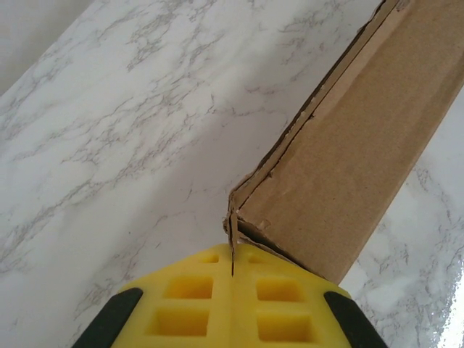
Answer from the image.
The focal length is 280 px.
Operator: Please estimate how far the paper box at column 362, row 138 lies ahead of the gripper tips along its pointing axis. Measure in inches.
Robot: The paper box at column 362, row 138: 1.9 inches.
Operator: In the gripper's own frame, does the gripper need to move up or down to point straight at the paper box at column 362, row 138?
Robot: Go up.
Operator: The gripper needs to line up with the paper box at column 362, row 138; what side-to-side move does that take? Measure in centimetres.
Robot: 5.7 centimetres right or so.
